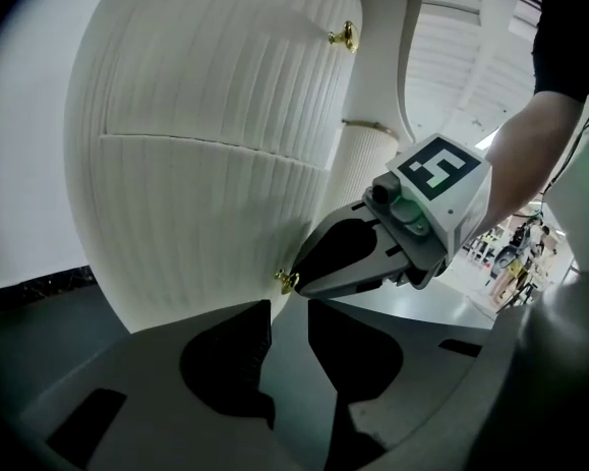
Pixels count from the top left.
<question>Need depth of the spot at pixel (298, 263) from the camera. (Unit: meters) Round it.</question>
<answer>Depth: 0.15 meters.</answer>
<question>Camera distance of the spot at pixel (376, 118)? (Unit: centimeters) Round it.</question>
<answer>About 47 centimeters from the camera.</answer>
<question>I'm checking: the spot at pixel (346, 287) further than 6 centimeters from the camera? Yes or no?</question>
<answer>yes</answer>
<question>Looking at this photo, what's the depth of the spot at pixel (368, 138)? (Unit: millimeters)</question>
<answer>The spot at pixel (368, 138) sits about 565 millimeters away.</answer>
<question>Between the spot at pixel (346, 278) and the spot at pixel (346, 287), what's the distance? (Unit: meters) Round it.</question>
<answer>It's about 0.01 meters.</answer>
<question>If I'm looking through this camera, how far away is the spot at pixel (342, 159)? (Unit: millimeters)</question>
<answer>I'd say 655 millimeters.</answer>
